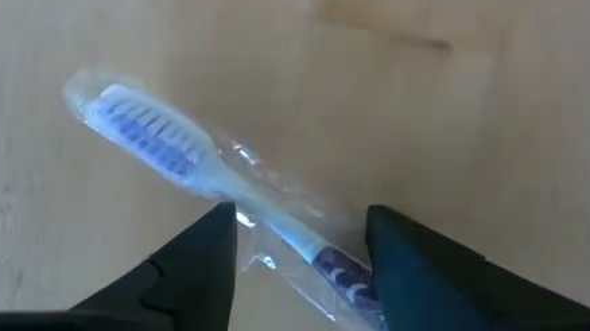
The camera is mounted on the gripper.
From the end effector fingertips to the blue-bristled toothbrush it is 0.04 m.
